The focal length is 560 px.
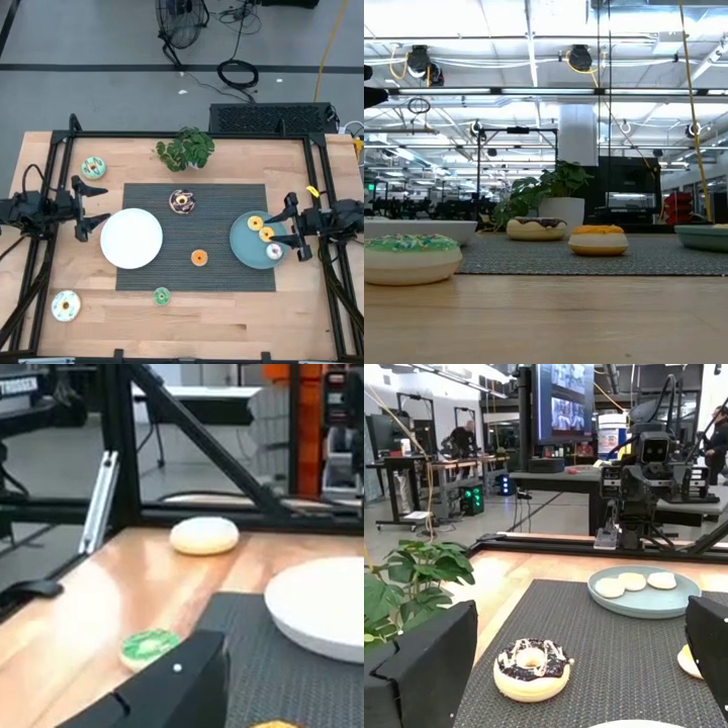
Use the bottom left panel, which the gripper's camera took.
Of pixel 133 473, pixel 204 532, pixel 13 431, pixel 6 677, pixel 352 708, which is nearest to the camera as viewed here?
pixel 352 708

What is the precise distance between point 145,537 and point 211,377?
13.138ft

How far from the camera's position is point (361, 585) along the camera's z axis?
1.756 feet

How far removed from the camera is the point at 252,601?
55.9 cm

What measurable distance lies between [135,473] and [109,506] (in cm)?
6.1

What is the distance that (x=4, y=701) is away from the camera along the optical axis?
43.3 centimetres

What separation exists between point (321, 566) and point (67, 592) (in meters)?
0.265

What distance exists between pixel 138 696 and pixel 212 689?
0.052ft

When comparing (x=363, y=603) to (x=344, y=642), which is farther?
(x=363, y=603)

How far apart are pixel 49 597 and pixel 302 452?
7.260 ft

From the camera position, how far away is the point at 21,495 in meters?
0.887

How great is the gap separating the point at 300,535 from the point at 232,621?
256mm

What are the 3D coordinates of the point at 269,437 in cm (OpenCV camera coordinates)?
(44.7, -54.5, 279.8)

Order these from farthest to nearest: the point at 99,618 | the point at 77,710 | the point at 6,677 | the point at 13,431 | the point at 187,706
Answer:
1. the point at 13,431
2. the point at 99,618
3. the point at 6,677
4. the point at 77,710
5. the point at 187,706

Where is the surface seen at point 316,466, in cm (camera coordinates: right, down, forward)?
(63.7, -37.5, 259.7)

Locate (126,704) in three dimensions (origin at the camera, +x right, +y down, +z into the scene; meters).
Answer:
(-0.007, 0.020, 0.073)

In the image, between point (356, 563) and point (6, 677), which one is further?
point (356, 563)

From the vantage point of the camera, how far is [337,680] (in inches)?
16.29

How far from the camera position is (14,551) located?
3152 millimetres

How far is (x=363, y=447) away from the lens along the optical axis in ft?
2.268

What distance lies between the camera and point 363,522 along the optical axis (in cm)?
72.2

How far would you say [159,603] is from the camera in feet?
1.883

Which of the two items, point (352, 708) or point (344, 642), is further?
point (344, 642)
